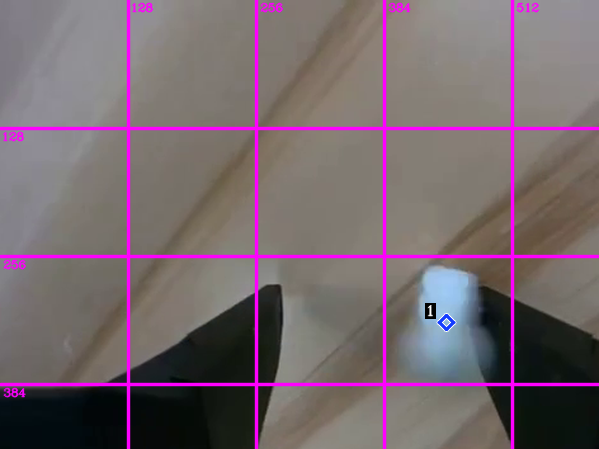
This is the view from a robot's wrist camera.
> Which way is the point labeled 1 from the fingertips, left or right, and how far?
0.8 in right.
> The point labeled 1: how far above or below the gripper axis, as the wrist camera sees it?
0.3 in down.
